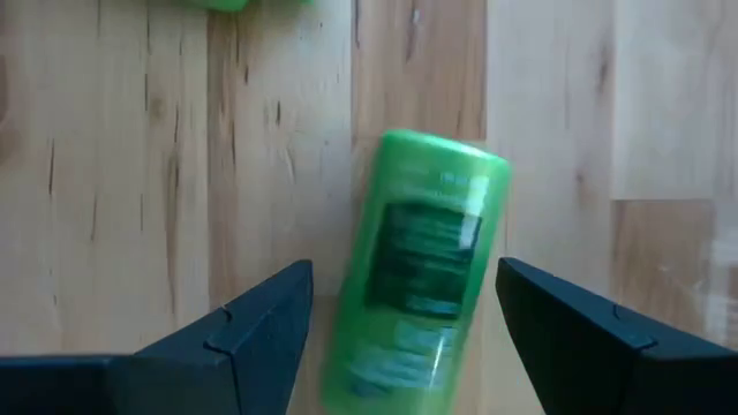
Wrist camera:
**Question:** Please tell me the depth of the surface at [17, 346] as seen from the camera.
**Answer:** 110mm.

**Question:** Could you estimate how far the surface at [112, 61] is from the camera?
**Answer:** 110mm.

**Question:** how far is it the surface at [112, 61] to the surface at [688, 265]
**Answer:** 197mm.

